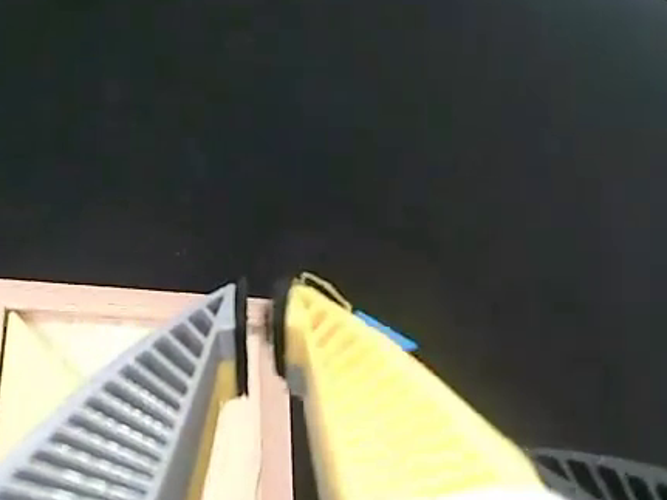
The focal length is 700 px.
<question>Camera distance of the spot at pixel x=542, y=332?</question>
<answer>Around 39 centimeters.</answer>
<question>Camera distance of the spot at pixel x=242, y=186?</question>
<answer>Around 32 centimeters.</answer>
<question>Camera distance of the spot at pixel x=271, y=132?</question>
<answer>Around 34 centimeters.</answer>
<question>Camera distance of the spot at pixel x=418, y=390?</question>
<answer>Around 11 centimeters.</answer>
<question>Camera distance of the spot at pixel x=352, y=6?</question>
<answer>Around 40 centimeters.</answer>
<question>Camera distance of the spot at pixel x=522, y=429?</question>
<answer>Around 36 centimeters.</answer>
